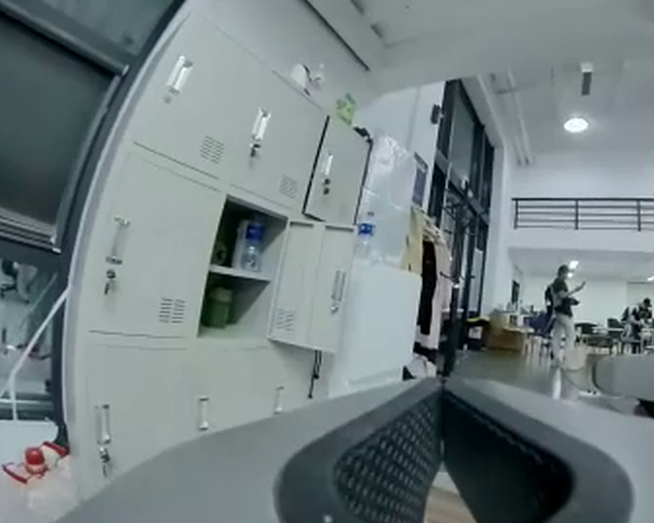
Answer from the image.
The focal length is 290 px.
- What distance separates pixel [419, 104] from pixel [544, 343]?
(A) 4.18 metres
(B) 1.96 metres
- (A)
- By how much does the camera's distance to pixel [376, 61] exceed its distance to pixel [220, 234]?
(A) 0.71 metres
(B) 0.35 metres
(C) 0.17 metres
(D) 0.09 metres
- (A)
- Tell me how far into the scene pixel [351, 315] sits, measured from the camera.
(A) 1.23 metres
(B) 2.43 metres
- (A)
